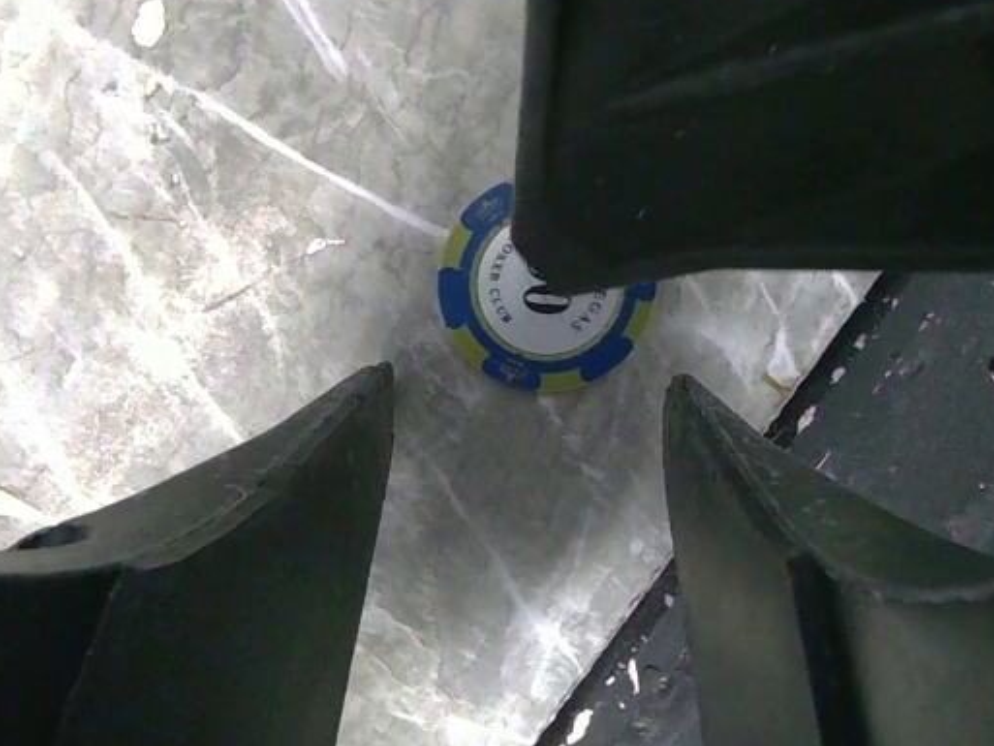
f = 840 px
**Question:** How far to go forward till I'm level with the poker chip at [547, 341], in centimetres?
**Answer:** 0.9 cm.

